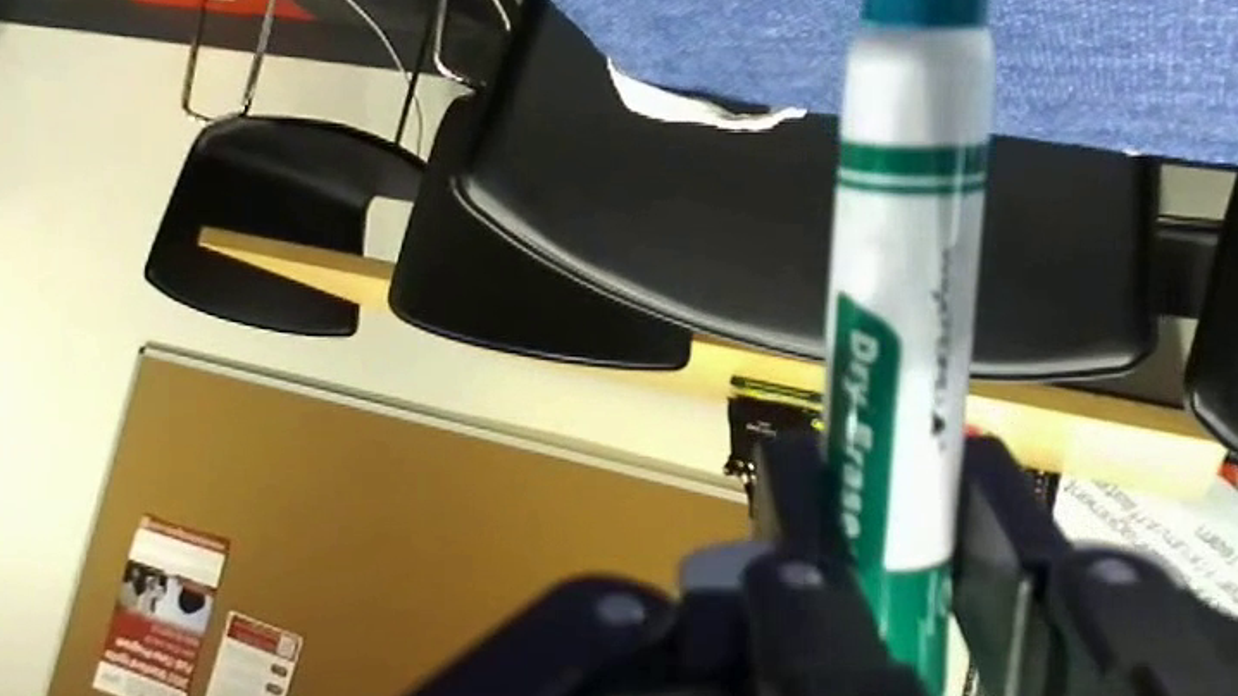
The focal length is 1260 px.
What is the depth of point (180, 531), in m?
3.29
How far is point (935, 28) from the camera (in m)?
0.14
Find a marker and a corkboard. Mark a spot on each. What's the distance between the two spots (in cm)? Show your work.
Marker: pixel (894, 180), depth: about 14.4 cm
Corkboard: pixel (404, 524), depth: about 307.1 cm
Offset in the image plane: about 72.3 cm
Depth offset = 307.1 - 14.4 = 292.7 cm
Distance = sqrt(offset in the image plane^2 + depth offset^2) = sqrt(72.3^2 + 292.7^2) = 301.5 cm
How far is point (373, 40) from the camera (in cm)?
341.1
